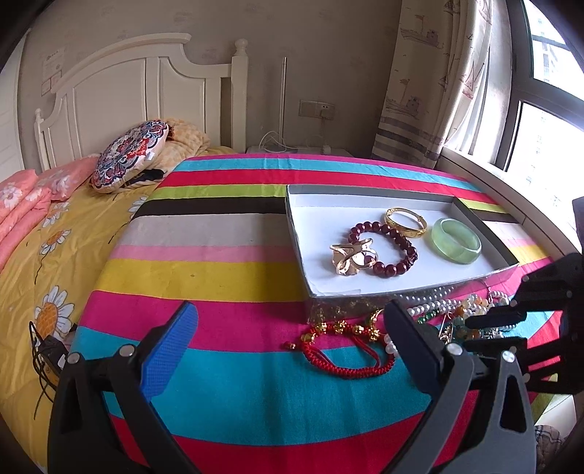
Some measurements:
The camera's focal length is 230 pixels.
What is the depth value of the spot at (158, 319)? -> About 0.147 meters.
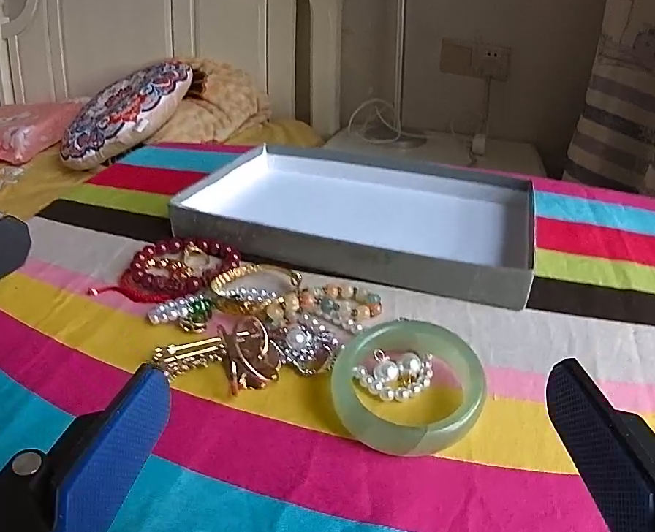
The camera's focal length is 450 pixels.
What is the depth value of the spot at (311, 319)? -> About 0.263 meters.
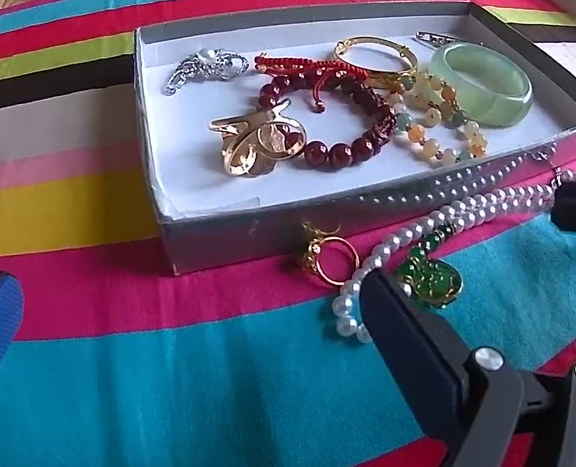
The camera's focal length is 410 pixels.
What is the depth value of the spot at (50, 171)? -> About 0.185 meters.
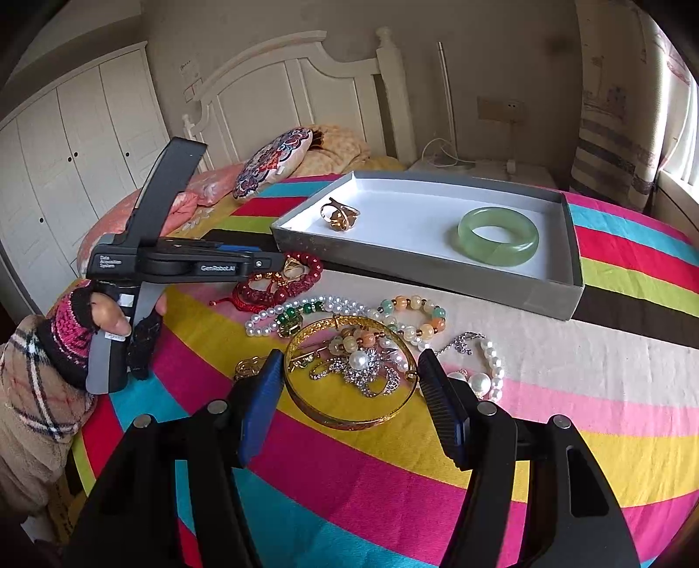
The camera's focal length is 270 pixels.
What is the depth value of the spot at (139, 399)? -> About 0.170 meters.
